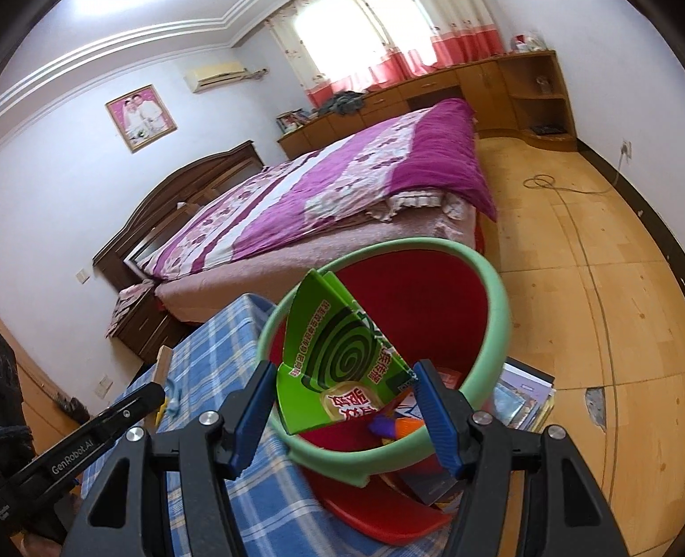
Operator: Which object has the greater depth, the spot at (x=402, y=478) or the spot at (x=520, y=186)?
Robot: the spot at (x=520, y=186)
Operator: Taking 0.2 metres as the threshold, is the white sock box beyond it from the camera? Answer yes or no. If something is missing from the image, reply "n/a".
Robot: n/a
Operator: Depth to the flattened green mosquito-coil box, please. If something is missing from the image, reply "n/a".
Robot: 0.12 metres
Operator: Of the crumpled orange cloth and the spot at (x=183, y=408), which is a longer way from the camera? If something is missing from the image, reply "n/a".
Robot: n/a
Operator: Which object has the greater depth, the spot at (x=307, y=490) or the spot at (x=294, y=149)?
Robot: the spot at (x=294, y=149)
